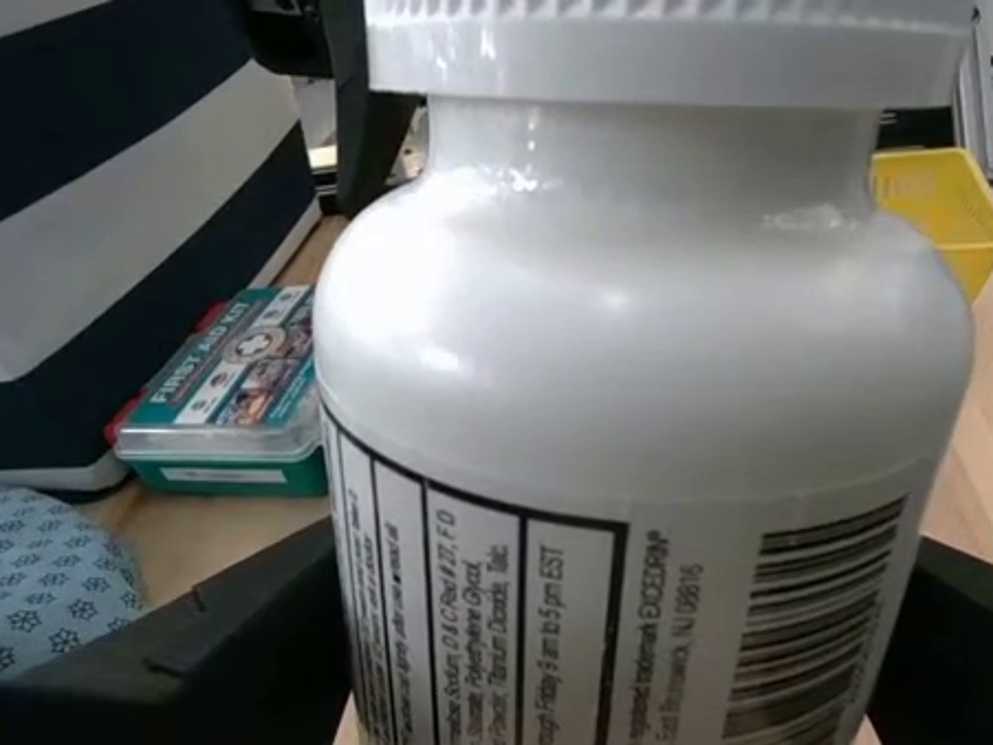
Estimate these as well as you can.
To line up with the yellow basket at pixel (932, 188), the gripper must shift right.
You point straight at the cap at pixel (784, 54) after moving 0.3 inches right and 2.4 inches up.
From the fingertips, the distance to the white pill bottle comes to 2.4 inches.
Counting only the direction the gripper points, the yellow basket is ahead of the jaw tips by 13.0 inches.
